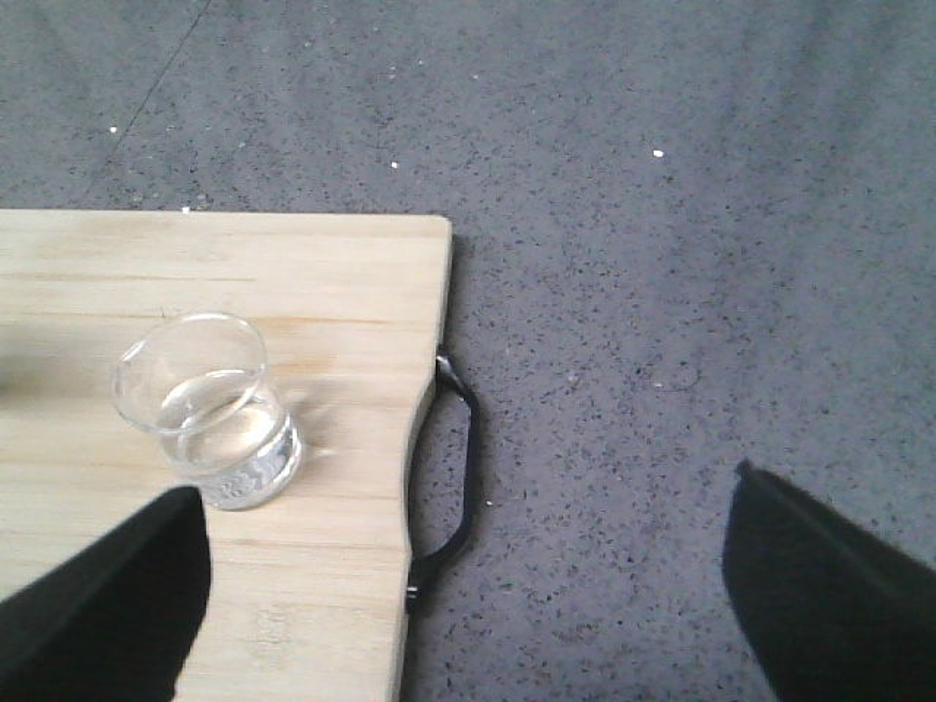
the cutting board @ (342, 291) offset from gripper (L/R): 6 cm left.
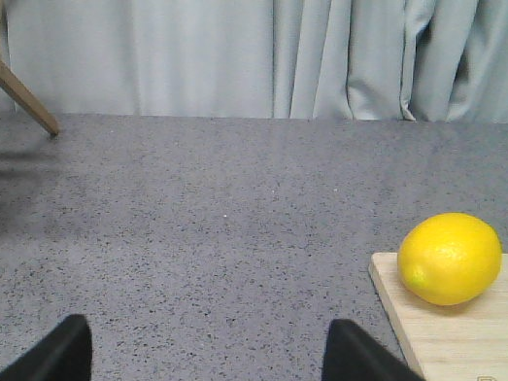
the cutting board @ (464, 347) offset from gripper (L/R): 18 cm right.
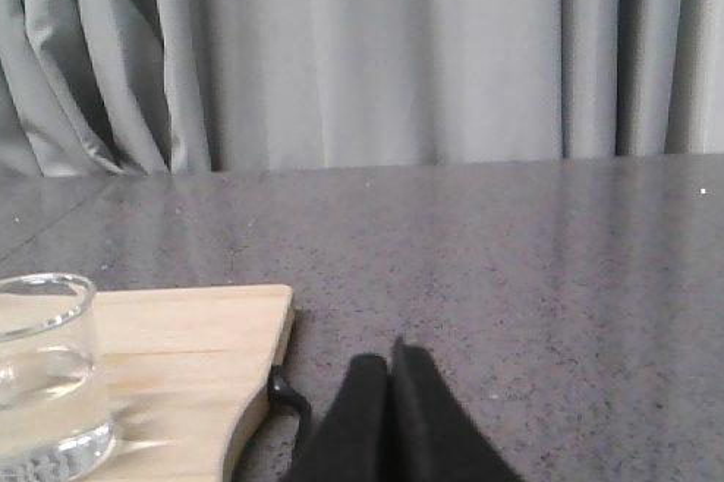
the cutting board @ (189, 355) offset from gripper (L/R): 9 cm left.
